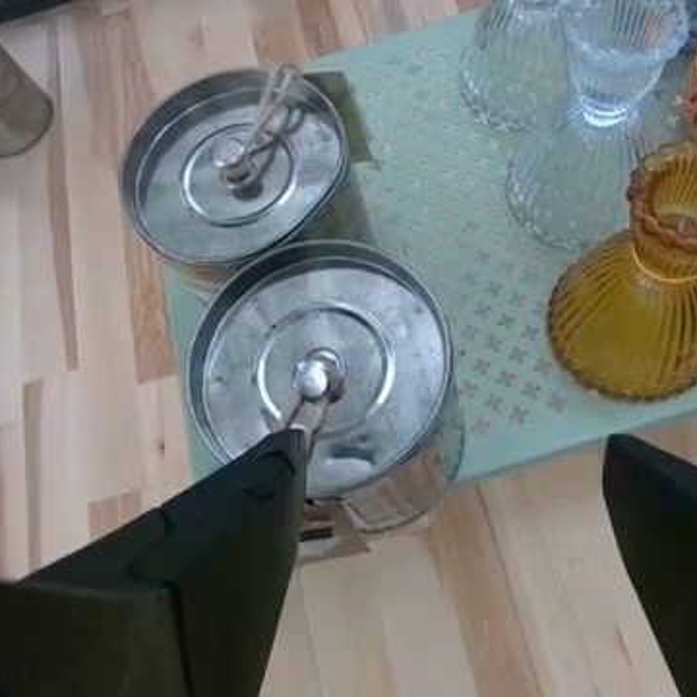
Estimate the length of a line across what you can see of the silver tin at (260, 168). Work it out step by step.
True size ≈ 7.5 cm
Opposite edges: (127, 217), (346, 138)
Apparent size = √((346 − 127)² + (217 − 138)²) = 233 px
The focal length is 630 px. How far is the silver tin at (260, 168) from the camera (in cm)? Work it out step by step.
Distance = focal length × true size ÷ apparent size = 630 × 7.5 ÷ 233 = 20.3 cm
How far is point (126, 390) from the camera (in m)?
0.439
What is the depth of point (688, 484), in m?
0.083
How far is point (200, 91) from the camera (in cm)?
21.3
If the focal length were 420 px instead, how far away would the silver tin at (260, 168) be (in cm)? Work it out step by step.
Distance = focal length × true size ÷ apparent size = 420 × 7.5 ÷ 233 = 13.5 cm
